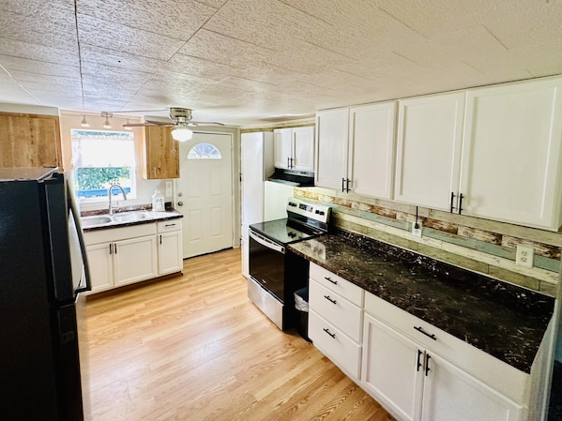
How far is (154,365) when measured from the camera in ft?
8.22

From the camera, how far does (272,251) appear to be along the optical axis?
3.00m

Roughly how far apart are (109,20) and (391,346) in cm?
215

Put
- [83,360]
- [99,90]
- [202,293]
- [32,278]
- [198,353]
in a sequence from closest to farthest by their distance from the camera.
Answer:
[32,278]
[83,360]
[99,90]
[198,353]
[202,293]

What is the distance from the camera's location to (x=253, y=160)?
3726 millimetres

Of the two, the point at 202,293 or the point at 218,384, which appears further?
the point at 202,293

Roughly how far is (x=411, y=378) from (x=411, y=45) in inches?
71.0

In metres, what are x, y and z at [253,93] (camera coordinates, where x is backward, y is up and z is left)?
(-1.99, 0.80, 0.18)

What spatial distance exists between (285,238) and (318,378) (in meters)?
1.24

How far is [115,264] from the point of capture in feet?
11.7

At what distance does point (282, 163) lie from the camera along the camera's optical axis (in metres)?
3.51

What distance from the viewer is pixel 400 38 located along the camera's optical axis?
1.01 meters

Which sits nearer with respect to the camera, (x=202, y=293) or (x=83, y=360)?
(x=83, y=360)

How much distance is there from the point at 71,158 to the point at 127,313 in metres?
2.04

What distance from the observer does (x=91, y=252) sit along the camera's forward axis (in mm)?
3376

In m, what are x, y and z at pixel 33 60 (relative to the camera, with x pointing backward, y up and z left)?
(-1.35, 0.68, 1.13)

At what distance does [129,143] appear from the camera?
413 cm

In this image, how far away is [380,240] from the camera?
8.73ft

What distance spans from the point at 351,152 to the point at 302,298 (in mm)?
1429

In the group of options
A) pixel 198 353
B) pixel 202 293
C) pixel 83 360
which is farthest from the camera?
pixel 202 293

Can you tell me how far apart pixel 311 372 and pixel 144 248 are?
256 cm

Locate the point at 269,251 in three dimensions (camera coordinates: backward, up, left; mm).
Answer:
(-3051, -427, 115)

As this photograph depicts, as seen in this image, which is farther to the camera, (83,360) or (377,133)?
(377,133)
